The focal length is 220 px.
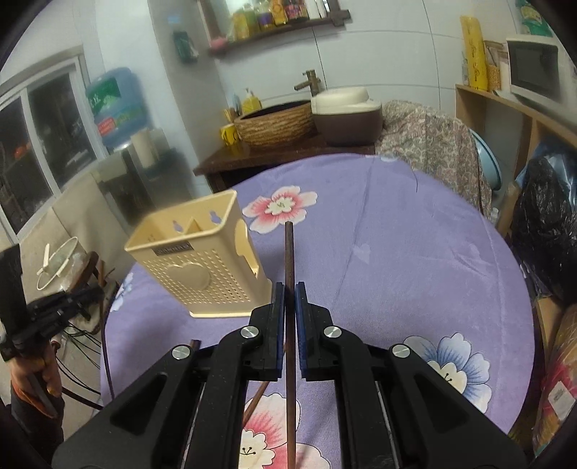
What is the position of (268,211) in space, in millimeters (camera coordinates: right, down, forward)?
(-44, -45, 473)

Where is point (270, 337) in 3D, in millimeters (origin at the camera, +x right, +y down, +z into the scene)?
(-7, 38, 73)

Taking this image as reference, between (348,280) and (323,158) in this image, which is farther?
(323,158)

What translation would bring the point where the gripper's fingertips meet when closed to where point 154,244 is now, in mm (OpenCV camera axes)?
(-141, -25, 69)

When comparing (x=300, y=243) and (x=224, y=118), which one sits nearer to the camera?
(x=300, y=243)

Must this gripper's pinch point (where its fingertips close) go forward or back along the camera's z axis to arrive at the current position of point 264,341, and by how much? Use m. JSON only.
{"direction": "back", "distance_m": 0.057}

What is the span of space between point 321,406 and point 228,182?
3.202 ft

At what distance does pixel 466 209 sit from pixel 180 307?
54.4cm

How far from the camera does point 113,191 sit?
2.886 feet

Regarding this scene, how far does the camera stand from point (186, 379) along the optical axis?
1.95 inches

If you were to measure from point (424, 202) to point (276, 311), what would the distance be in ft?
1.289

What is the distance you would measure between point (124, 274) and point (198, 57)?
1244 millimetres

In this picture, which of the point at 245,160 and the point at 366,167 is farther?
the point at 245,160

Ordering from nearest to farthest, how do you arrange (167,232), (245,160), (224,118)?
(167,232) < (245,160) < (224,118)

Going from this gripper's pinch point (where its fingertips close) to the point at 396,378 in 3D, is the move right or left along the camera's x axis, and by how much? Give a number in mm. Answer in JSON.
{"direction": "right", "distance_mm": 30}

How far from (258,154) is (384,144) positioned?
1.546ft

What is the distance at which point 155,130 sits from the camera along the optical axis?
0.866 m

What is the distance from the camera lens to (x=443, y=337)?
0.190 m

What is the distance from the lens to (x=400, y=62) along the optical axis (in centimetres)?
72.8

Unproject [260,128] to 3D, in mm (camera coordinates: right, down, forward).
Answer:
(-107, -390, 763)

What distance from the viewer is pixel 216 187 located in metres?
1.088

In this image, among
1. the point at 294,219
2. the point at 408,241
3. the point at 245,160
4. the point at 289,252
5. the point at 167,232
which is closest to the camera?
the point at 289,252

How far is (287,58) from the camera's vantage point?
87.8cm

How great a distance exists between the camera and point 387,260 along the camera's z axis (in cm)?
29.9

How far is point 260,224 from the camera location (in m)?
0.444

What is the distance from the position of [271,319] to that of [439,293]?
25.6 cm

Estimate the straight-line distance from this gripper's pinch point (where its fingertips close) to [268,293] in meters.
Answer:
0.182
